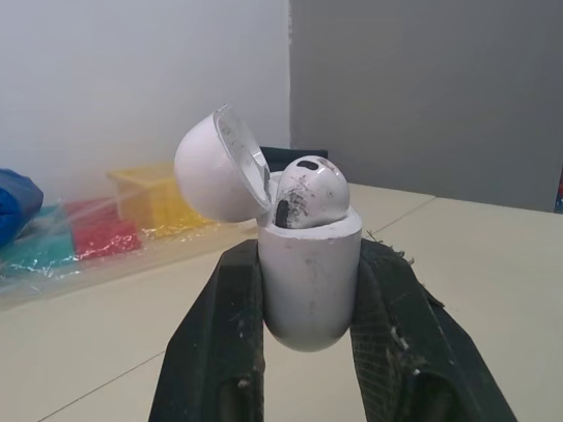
estimated width of the earbud - 0.014 m.
